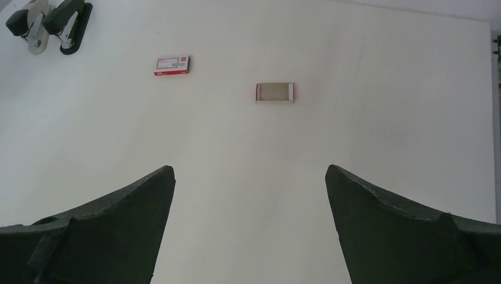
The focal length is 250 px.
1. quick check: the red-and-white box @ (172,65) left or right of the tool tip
Left for the red-and-white box @ (172,65).
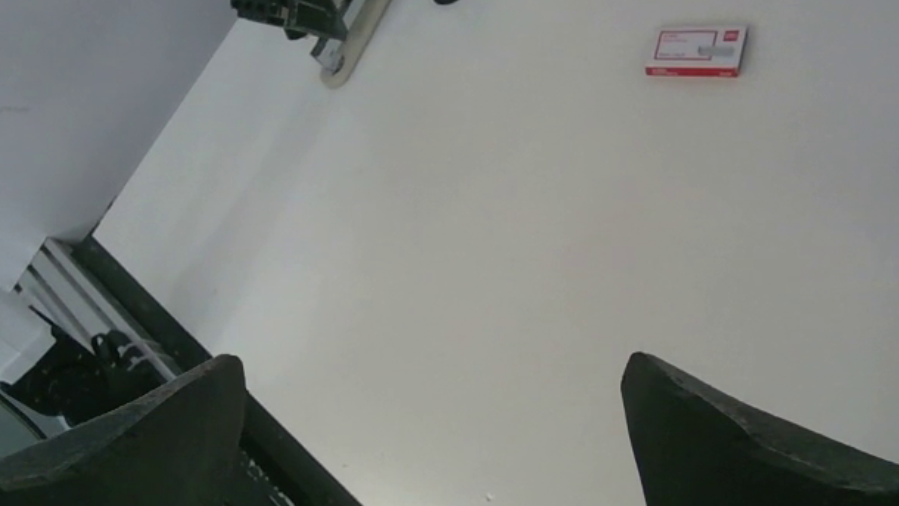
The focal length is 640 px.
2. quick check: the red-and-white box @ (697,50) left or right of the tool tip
Right for the red-and-white box @ (697,50).
